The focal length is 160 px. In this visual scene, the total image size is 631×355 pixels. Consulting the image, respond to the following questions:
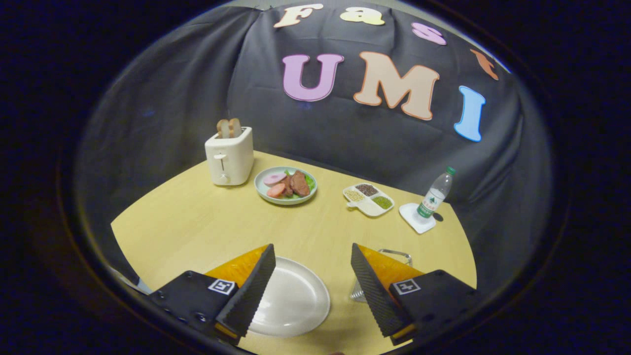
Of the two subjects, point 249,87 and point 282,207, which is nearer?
point 282,207

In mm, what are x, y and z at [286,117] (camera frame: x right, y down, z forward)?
(-159, -376, 722)

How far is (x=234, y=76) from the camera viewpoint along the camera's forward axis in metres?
0.643

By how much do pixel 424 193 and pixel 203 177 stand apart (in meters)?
0.994

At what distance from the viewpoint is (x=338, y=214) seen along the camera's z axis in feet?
1.499

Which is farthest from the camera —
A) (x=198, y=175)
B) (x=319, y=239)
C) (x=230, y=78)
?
(x=230, y=78)

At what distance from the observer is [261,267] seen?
0.097 meters

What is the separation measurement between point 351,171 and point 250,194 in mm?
492

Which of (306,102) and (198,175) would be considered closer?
(198,175)

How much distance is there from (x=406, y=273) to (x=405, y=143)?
2.200 ft

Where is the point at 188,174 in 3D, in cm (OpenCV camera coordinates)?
(-53.8, -4.5, 50.5)

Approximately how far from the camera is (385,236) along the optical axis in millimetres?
389

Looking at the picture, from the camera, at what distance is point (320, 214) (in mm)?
445

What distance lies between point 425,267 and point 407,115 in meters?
0.628

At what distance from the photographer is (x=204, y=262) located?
237 mm

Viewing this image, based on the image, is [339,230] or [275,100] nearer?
[339,230]

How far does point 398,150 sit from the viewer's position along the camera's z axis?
636mm

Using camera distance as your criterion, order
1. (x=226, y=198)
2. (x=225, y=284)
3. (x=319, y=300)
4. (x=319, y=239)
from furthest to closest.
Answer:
(x=226, y=198), (x=319, y=239), (x=319, y=300), (x=225, y=284)

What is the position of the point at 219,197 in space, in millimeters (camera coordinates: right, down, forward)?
(-306, 51, 433)

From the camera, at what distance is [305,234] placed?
0.372 meters

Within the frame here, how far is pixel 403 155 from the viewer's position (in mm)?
638

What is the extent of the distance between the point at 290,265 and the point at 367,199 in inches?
13.46
